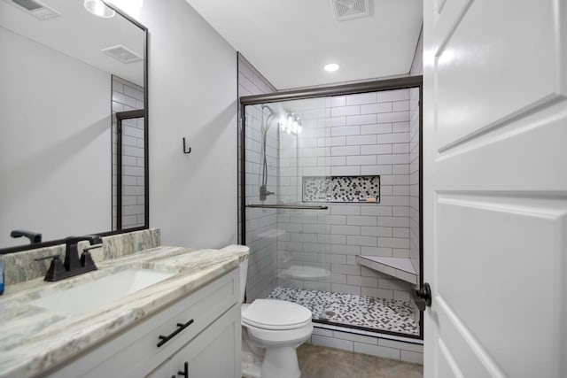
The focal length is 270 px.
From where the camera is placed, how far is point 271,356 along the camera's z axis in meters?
1.75

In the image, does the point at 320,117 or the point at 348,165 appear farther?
the point at 348,165

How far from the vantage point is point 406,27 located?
212 centimetres

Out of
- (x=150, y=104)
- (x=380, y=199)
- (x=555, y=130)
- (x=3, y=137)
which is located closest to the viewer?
(x=555, y=130)

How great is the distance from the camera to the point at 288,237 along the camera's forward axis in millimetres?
2531

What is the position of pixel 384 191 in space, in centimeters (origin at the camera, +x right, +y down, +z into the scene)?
(114, 3, 305)

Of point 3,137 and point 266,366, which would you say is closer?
point 3,137

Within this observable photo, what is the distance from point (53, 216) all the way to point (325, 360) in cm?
199

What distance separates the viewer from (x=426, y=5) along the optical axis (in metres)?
0.95

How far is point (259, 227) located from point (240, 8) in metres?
1.76

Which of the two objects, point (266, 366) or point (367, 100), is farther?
point (367, 100)

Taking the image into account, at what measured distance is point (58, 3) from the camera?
42.9 inches

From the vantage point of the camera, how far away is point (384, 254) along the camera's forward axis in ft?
9.93

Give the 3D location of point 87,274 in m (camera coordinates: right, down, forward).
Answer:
(-0.72, 0.32, 1.00)

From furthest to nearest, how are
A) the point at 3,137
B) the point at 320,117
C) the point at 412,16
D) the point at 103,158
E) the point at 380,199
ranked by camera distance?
1. the point at 380,199
2. the point at 320,117
3. the point at 412,16
4. the point at 103,158
5. the point at 3,137

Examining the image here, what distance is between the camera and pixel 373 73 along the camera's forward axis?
3012mm

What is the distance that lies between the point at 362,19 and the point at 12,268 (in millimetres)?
2404

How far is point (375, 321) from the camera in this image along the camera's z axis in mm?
2447

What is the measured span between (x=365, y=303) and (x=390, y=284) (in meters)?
0.36

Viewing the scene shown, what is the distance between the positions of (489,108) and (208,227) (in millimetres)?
1870

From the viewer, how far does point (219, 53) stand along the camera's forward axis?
2.22 m

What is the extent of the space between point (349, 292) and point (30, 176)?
2.96m

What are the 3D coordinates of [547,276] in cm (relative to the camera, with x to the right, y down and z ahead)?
(35, 12, 36)
